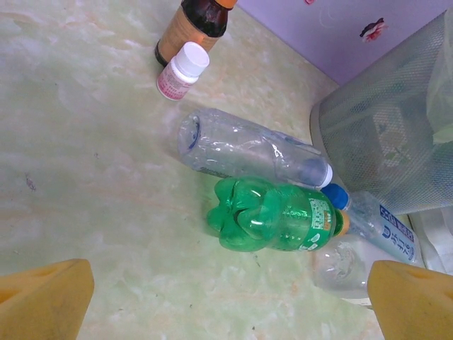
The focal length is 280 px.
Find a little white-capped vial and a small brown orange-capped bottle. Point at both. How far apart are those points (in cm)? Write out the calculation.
Little white-capped vial: at (182, 71), depth ≈ 23.6 cm
Small brown orange-capped bottle: at (199, 21), depth ≈ 22.9 cm
Gap across the image ≈ 4.1 cm
Depth gap = 23.6 - 22.9 = 0.7 cm
Total distance = sqrt(gap across the image^2 + depth gap^2) = sqrt(4.1^2 + 0.7^2) = 4.2 cm
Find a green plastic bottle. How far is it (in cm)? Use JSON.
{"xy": [260, 214], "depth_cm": 20.3}
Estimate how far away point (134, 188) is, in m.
0.210
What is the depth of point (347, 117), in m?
0.369
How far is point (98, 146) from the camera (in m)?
0.204
